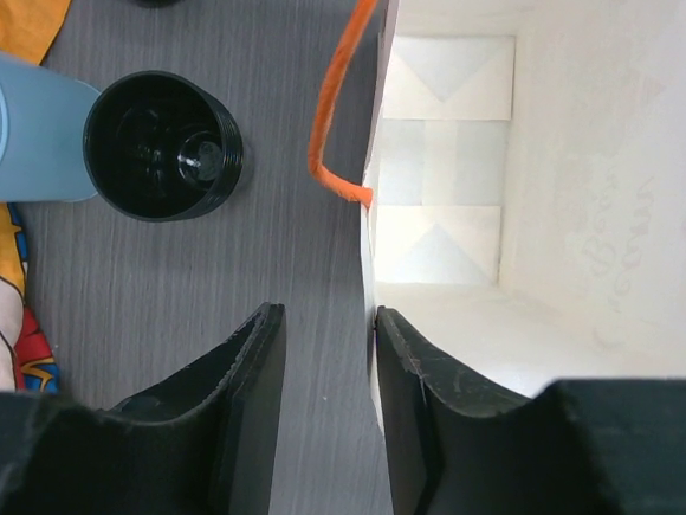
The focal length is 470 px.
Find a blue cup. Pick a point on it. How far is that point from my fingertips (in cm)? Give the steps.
Where the fingertips would meet: at (328, 315), depth ≈ 14.9 cm
Blue cup: at (24, 155), depth ≈ 29.3 cm
Forward = object depth - fingertip depth = 29.3 - 14.9 = 14.4 cm
Right of the fingertips ≈ -19.8 cm
Down from the fingertips ≈ -8.4 cm
Straight-line distance = √(forward² + right² + down²) = √(14.4² + (-19.8)² + (-8.4)²) = 25.9 cm
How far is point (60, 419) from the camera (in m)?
0.034
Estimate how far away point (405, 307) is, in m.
0.365
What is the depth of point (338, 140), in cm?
39.4
